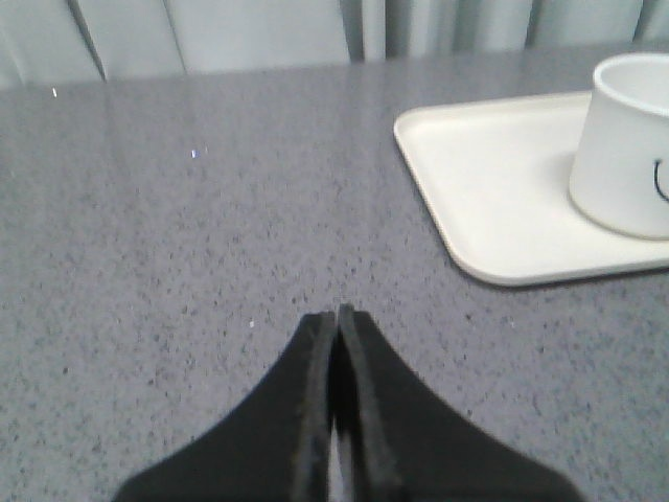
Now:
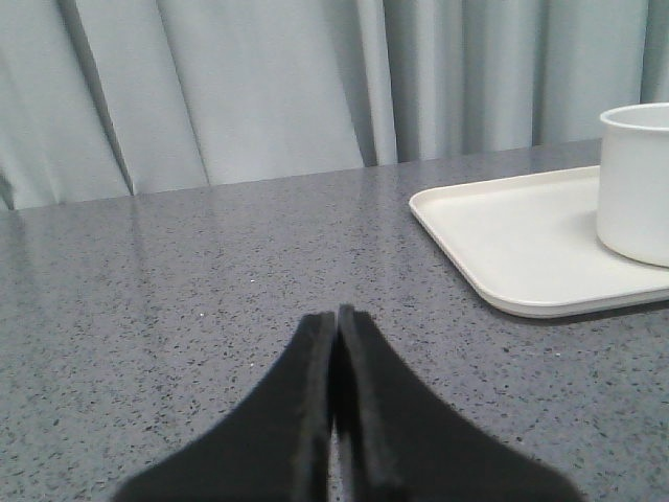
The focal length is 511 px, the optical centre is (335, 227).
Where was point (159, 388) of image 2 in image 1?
[156, 338]
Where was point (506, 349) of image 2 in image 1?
[468, 316]
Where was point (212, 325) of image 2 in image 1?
[201, 268]
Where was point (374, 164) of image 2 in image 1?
[361, 58]
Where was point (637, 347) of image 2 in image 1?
[581, 322]
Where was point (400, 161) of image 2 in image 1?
[388, 56]
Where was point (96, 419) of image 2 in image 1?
[102, 369]
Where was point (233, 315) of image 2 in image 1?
[221, 257]
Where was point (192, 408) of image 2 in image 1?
[189, 363]
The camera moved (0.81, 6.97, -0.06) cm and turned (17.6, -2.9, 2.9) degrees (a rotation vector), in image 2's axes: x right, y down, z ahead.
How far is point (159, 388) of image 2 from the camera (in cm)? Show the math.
Same point in image 1: (156, 338)
Lens distortion: small
Without the rotation = (156, 338) rotated by (-17.6, 2.9, -2.9) degrees = (175, 526)
Shift in y = 526 − 388 = 138 px
Pixels from centre = 526 − 227 = 299 px
Depth = (focal length × move down − pixels from centre × move ahead) ÷ shift = (511 × 6.97 − 299 × (-0.06)) ÷ 138 = (3561.67 − (-17.94)) ÷ 138 = 3579.61 ÷ 138 = 25.9 cm
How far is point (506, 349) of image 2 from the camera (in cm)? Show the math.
Same point in image 1: (468, 316)
Lens distortion: small
Without the rotation = (468, 316) rotated by (-17.6, 2.9, -2.9) degrees = (522, 487)
Shift in y = 487 − 349 = 138 px
Pixels from centre = 487 − 227 = 260 px
Depth = (focal length × move down − pixels from centre × move ahead) ÷ shift = (511 × 6.97 − 260 × (-0.06)) ÷ 138 = (3561.67 − (-15.6)) ÷ 138 = 3577.27 ÷ 138 = 25.9 cm
